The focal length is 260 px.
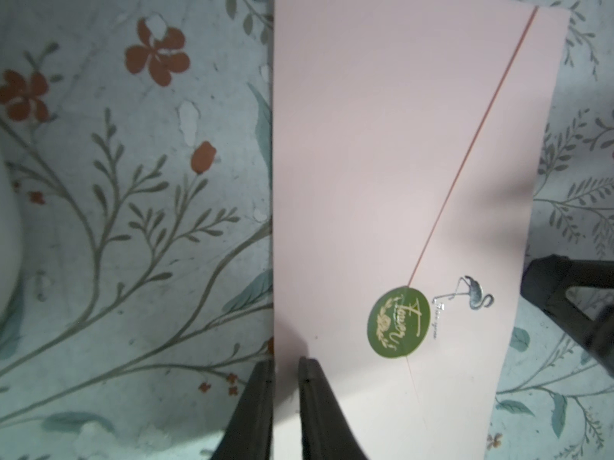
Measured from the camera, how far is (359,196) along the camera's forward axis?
0.296 ft

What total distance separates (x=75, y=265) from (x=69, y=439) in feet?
0.174

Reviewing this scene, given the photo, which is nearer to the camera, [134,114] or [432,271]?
[134,114]

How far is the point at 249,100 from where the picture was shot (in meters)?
0.076

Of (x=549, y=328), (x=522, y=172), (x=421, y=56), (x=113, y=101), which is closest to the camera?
(x=113, y=101)

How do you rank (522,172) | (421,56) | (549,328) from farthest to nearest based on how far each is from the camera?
(549,328), (522,172), (421,56)

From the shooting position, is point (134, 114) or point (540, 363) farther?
point (540, 363)

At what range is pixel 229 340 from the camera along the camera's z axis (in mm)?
86

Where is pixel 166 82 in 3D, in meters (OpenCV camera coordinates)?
(-0.039, -0.038, 0.070)

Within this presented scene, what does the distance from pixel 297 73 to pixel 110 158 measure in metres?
0.058

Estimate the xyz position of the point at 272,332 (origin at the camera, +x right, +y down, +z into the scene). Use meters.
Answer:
(-0.012, 0.034, 0.089)

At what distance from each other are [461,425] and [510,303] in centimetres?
5.9

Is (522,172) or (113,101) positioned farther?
(522,172)

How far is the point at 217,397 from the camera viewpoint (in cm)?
8.8

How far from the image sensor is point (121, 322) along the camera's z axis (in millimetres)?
76

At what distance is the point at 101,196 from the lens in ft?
0.227

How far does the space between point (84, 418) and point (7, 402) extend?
0.020 m

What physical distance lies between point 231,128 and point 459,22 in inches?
3.35

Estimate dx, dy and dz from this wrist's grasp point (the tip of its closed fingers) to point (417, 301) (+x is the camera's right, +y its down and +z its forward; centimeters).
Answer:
(4.8, -2.3, 0.9)

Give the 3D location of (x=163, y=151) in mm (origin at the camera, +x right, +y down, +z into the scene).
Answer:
(-41, -21, 72)

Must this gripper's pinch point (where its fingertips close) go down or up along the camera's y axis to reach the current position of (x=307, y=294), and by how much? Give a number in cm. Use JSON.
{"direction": "up", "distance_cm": 2.9}

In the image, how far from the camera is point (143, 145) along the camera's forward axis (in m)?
0.070

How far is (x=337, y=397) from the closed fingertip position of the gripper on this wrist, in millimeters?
20

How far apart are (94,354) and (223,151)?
0.070 metres

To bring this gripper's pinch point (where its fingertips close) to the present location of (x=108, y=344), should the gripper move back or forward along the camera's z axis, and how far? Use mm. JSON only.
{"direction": "back", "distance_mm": 20}

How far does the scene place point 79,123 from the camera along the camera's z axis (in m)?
0.065

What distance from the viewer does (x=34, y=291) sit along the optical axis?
6.8cm
